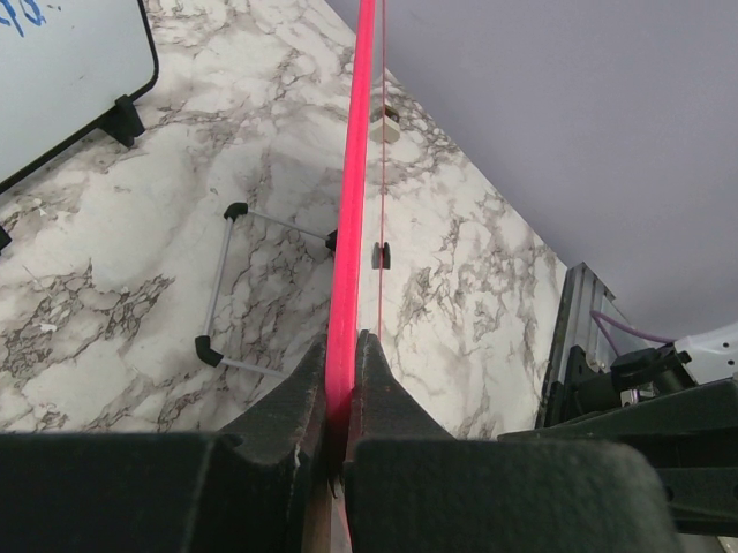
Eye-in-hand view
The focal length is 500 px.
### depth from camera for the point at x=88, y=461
3.2 cm, roughly.

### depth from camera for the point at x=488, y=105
78.5 cm, roughly.

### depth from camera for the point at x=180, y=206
41.5 cm, roughly.

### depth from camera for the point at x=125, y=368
32.5 cm, roughly.

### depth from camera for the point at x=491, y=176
84.1 cm, roughly.

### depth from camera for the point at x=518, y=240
77.5 cm, roughly.

